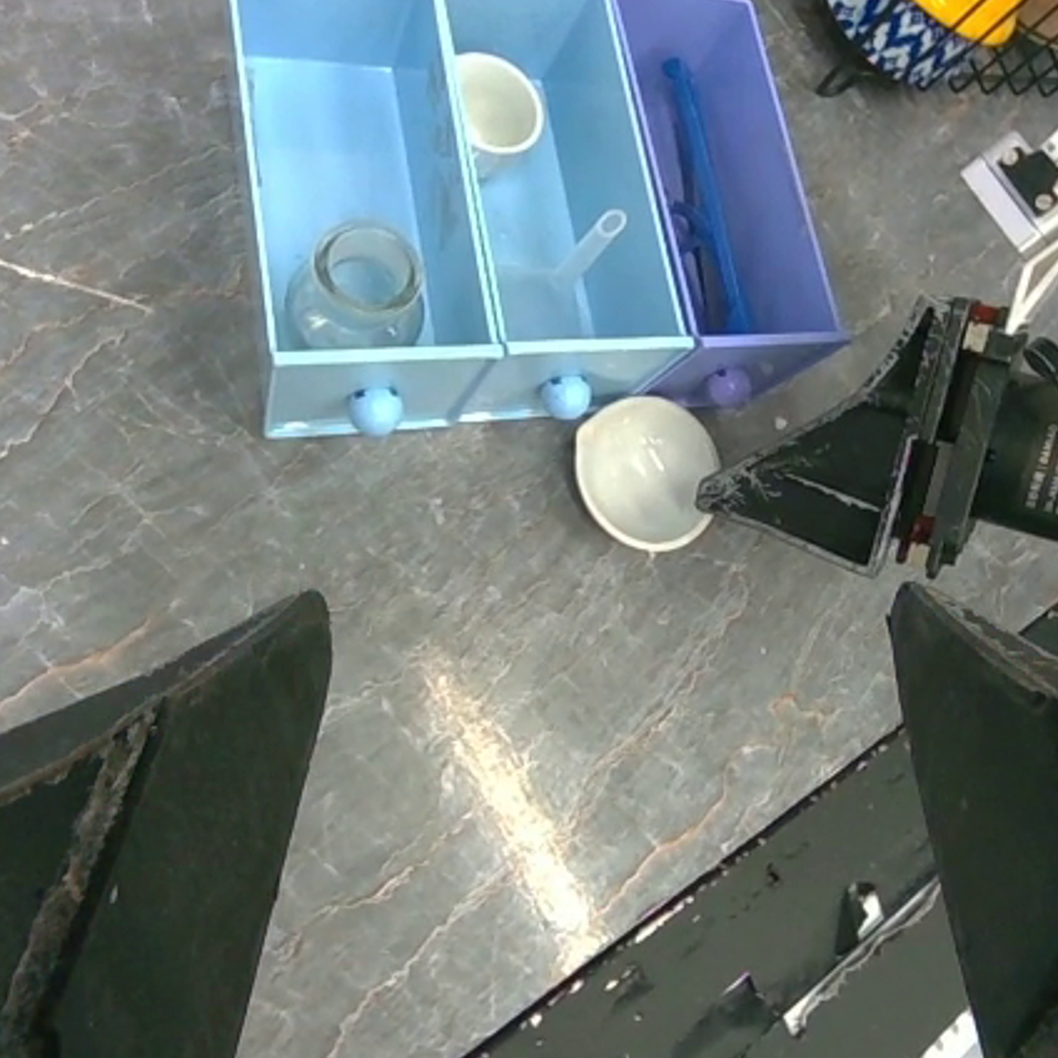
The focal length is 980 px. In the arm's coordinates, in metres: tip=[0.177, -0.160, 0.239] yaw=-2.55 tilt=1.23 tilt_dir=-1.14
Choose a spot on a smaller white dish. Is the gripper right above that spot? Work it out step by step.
Smaller white dish: at (642, 455)
Spot straight below the gripper: (350, 727)
Error right in the image ≈ 0.109 m
Error up in the image ≈ 0.114 m
Image right, in the arm's axes = (cos(yaw), sin(yaw)) = (cos(-2.55), sin(-2.55)) = (-0.830, -0.558)
Image up, in the arm's axes = (-sin(yaw), cos(yaw)) = (0.558, -0.830)
Move = error right * image right + error up * image up = 0.109 * (-0.830, -0.558) + 0.114 * (0.558, -0.830) = (-0.027, -0.155) m
Goal = tip + move = (0.177, -0.160) + (-0.027, -0.155) = (0.150, -0.315) m
Length of the move = sqrt((-0.027)^2 + (-0.155)^2) = 0.157 m
Lined up (within 0.02 m)? 0.157 >= 0.02, so no
